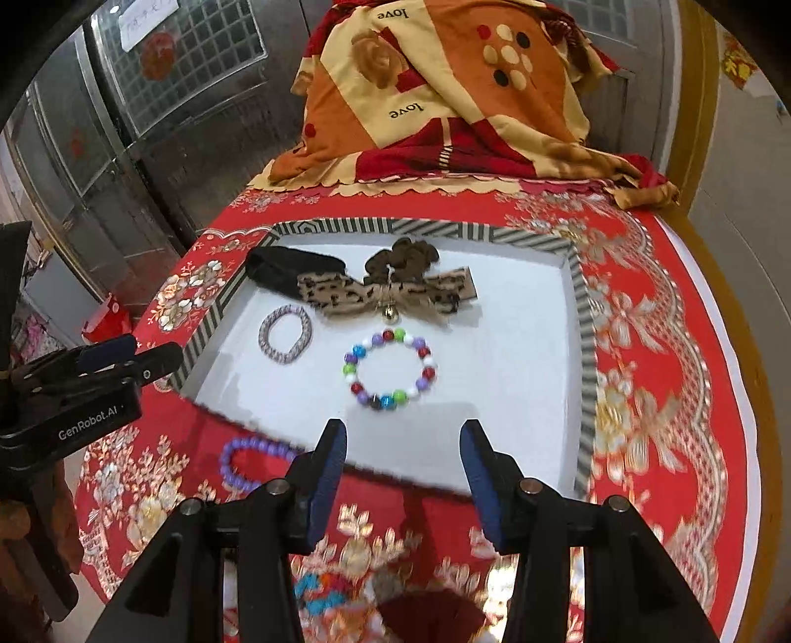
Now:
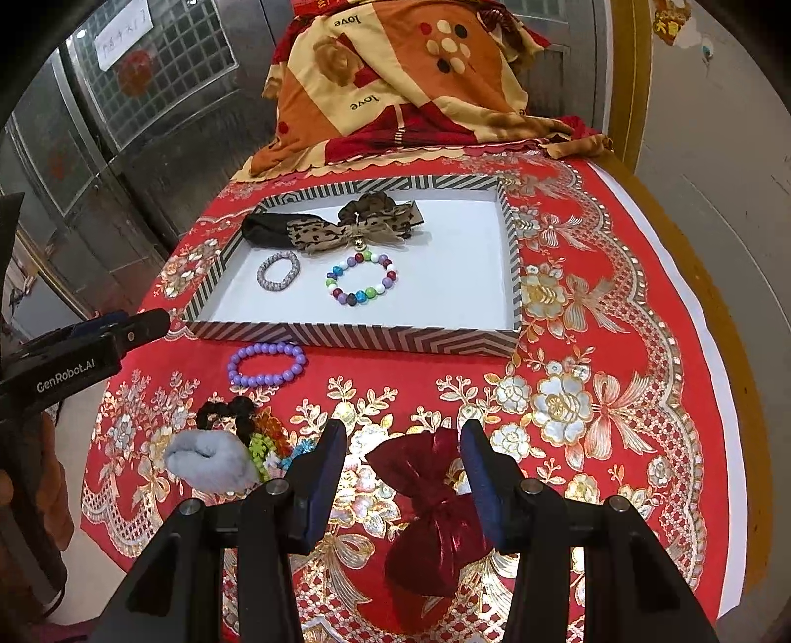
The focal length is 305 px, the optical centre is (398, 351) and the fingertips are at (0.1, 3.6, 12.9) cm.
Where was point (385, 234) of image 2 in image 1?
[424, 306]
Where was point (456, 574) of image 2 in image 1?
out of view
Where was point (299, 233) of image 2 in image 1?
[313, 290]
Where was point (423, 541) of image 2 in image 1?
out of view
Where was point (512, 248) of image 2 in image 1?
[586, 347]
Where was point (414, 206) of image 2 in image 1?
[466, 276]
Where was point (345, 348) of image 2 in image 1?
[363, 471]
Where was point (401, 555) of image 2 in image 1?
out of view
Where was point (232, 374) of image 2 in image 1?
[224, 467]
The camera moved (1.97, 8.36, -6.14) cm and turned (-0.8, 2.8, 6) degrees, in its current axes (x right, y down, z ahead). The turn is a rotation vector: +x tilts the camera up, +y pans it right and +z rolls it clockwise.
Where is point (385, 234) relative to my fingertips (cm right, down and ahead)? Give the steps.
Same point in image 1: (424, 306)
Lens distortion: too large to triangulate
Estimated depth ≈ 30.6 cm
Right of the camera ≈ -1.4 cm
Down from the camera ≈ -12.4 cm
Offset = (right, down, depth) − fingertips = (-1.4, -12.4, 30.6) − (0.1, 3.6, 12.9) = (-1.5, -16.0, 17.7) cm
Between the fingers? no
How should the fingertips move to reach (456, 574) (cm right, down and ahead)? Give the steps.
Same point in image 1: out of view, so can't triangulate
Estimated depth ≈ 13.7 cm
Right of the camera ≈ 3.3 cm
Down from the camera ≈ 12.7 cm
Offset = (right, down, depth) − fingertips = (3.3, 12.7, 13.7) − (0.1, 3.6, 12.9) = (3.2, 9.1, 0.8) cm
Between the fingers? no
